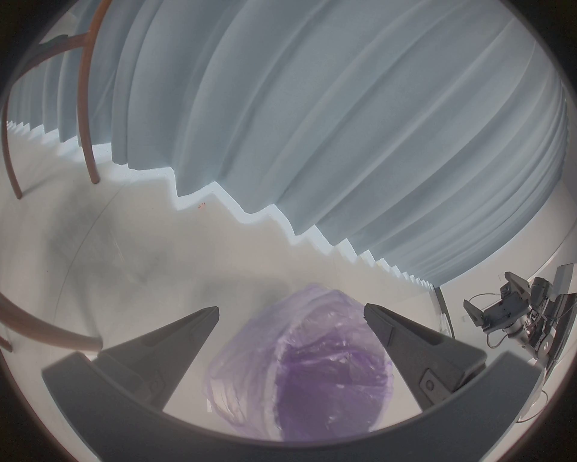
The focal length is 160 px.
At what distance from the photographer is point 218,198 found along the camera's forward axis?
1.555ft

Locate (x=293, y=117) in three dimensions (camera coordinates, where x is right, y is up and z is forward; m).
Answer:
(0.009, 0.242, 0.285)

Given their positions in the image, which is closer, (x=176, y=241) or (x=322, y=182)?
(x=176, y=241)

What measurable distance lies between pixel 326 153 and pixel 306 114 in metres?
0.15

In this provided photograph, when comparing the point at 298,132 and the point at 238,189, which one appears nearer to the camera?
the point at 298,132

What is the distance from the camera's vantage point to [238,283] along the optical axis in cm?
36.8

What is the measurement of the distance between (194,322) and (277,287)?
37.8 centimetres

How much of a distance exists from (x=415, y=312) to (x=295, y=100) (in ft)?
4.67

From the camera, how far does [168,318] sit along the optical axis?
9.28 inches

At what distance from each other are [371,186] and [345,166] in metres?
0.14

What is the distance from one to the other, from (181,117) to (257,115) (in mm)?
201

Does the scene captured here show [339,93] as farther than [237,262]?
No

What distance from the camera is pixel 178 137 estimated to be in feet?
1.07

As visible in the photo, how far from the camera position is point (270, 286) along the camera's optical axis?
413 mm

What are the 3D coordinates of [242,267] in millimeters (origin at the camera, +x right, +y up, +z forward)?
(-126, -99, 399)

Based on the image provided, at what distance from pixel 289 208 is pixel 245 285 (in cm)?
29.7

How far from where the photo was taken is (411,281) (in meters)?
1.09

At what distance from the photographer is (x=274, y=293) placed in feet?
1.34

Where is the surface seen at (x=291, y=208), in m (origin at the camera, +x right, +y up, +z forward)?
(0.006, 0.077, 0.538)

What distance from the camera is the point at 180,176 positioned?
1.037 ft

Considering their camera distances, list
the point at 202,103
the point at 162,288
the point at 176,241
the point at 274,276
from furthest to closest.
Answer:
the point at 274,276, the point at 176,241, the point at 162,288, the point at 202,103

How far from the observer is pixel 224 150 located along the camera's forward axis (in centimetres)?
37.1

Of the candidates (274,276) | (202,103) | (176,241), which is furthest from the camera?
(274,276)
